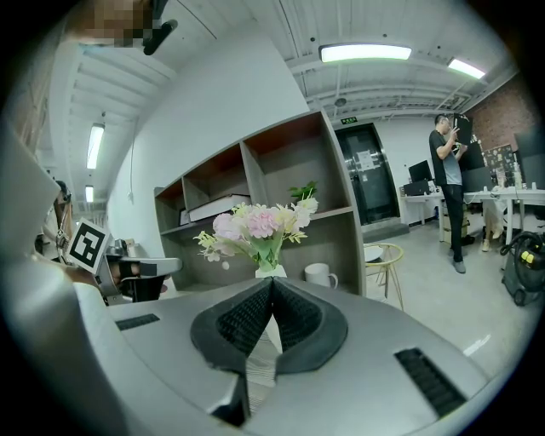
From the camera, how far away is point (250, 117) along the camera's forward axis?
1.646 ft

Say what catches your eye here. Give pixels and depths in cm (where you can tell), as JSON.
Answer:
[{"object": "person", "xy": [449, 183]}, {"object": "yellow-framed chair", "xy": [387, 256], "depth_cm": 78.8}]

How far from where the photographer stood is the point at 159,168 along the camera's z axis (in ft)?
2.60

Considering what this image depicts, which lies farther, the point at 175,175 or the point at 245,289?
the point at 175,175

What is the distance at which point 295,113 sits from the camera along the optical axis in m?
0.44

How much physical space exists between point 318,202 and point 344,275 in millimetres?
280

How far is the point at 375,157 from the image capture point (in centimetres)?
279.3

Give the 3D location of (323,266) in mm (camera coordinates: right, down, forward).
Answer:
(184, 175, 424)

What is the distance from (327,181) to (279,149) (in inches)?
8.67

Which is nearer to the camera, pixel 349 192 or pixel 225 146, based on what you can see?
pixel 349 192

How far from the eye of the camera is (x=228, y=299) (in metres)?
0.07

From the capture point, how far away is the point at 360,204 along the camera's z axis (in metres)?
3.08

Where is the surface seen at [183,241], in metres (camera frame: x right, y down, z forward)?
(-0.564, 0.158, 0.726)

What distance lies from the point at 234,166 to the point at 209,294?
56.8 centimetres

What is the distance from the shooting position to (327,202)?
416mm

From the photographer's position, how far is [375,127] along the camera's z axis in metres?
2.60

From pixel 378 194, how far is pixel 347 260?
367.5 centimetres
